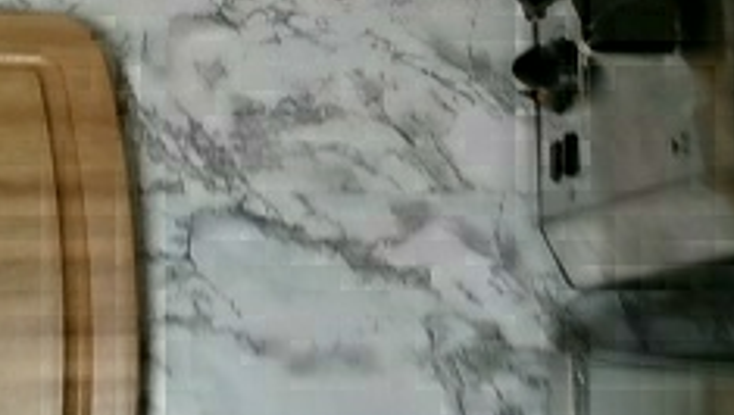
How much distance separates the camera from the spot at pixel x=345, y=260? No need to be exact. Tell me briefly.

About 39 cm.

From the camera, how far is the spot at pixel x=416, y=260? No need to be exact. Tell me briefly.

Roughly 40 cm.

how much further is the spot at pixel x=507, y=223 than the spot at pixel x=666, y=117 from the cam
No need to be exact. Tell me briefly.

Depth difference is 13 cm.

For this image, is the spot at pixel x=160, y=157 less than 23 cm away from the camera? (Y/N)

N

How far is the spot at pixel x=410, y=244 from where the picture was taken? No need to be exact. Tell me briefly.

Looks like 40 cm.

Distance of the spot at pixel x=507, y=223 relative to the spot at pixel x=560, y=241? No need to be exact. Tell me briefly.

Around 4 cm, point to point.

What is the distance between the camera and the spot at pixel x=560, y=241? No need to be exact. Tell me briefly.

37 cm from the camera.

